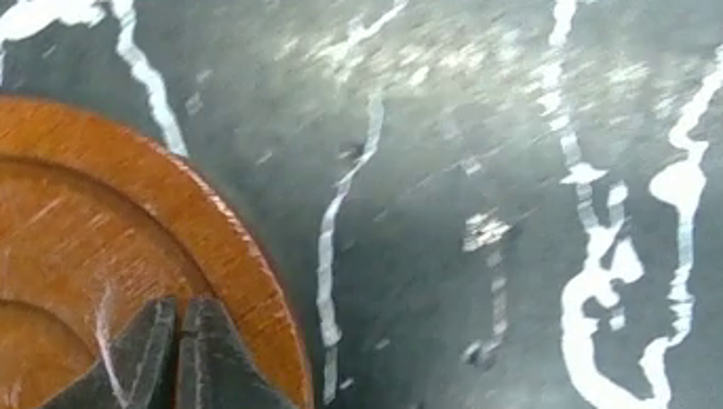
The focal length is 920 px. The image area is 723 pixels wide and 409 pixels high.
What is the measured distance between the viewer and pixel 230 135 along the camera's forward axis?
0.524 feet

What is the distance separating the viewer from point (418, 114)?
0.159m

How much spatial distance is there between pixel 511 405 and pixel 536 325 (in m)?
0.014

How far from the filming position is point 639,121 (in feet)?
0.519

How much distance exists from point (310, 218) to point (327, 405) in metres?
0.033

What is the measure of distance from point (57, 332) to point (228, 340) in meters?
0.047

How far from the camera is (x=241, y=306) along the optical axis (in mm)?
151

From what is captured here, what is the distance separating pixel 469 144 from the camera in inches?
6.25

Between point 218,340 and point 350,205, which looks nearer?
point 218,340

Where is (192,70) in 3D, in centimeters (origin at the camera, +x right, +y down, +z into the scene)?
(-3.0, -2.4, 16.0)

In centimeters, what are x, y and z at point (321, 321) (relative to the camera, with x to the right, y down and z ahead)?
(-0.7, 2.0, 15.9)

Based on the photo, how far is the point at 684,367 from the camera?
158 millimetres

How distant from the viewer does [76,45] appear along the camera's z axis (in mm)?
160

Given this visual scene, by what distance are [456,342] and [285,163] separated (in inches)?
1.66

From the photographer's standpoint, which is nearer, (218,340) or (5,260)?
(218,340)

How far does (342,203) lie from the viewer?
159 mm

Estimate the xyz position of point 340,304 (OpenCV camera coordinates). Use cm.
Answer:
(-0.4, 1.7, 15.9)

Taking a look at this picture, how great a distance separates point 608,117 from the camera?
0.158 m

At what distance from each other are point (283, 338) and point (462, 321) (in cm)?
3.1

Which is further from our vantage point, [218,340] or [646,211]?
[646,211]
